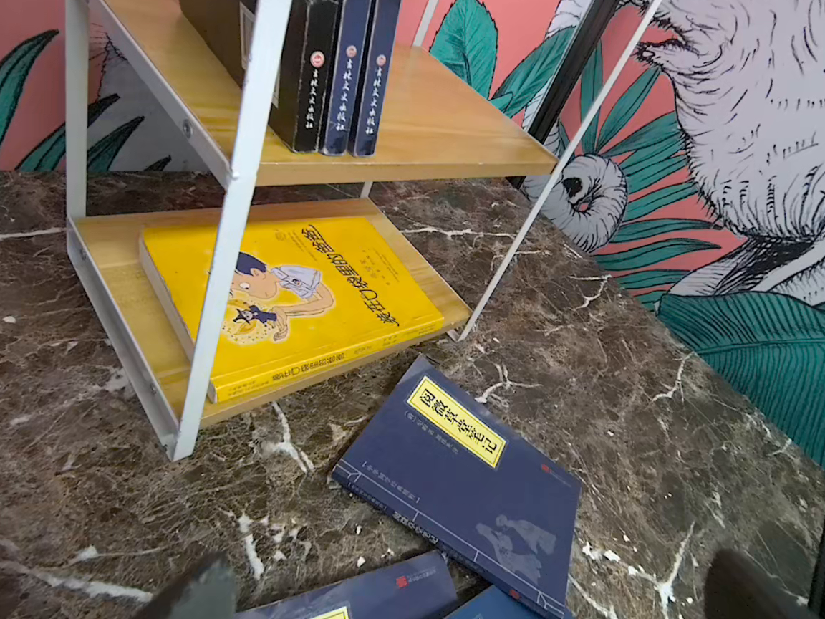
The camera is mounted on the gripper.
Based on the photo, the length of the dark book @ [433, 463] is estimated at 184 millimeters.
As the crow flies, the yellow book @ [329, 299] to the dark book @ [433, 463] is 154 millimeters.
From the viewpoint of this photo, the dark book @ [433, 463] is 386 millimeters away.
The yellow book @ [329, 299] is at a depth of 408 millimeters.
